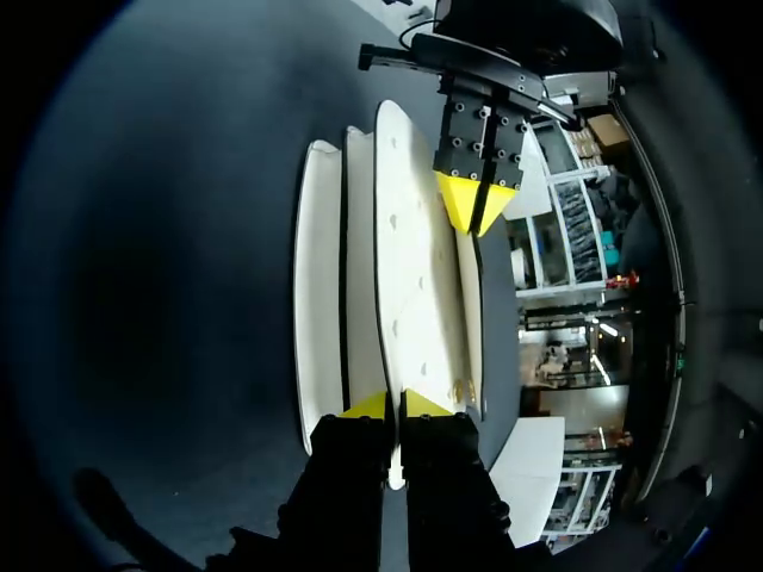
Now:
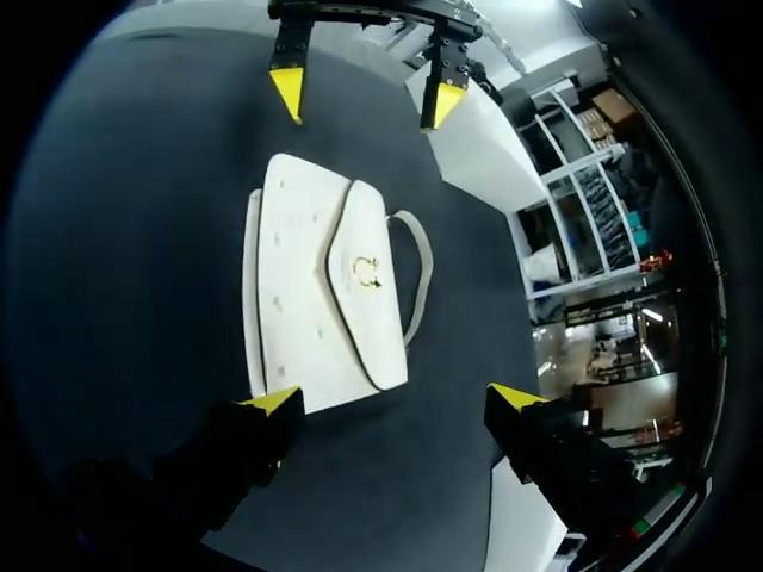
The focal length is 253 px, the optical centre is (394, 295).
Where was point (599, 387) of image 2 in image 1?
[546, 391]
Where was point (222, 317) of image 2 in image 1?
[256, 336]
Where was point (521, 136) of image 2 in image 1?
hidden
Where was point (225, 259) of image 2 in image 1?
[262, 237]
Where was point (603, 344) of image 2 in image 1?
[554, 350]
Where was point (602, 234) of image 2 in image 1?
[573, 247]
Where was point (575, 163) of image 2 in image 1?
[557, 176]
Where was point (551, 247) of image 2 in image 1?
[519, 252]
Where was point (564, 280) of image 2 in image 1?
[528, 286]
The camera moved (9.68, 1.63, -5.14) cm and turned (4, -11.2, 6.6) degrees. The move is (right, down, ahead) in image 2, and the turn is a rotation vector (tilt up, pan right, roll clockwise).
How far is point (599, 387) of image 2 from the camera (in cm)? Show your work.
Same point in image 1: (546, 391)
Lens distortion: too large to triangulate
Depth by eye ≈ 281.5 cm
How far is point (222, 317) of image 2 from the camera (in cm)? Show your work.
Same point in image 1: (256, 336)
Lens distortion: too large to triangulate
Depth by eye ≈ 16.9 cm
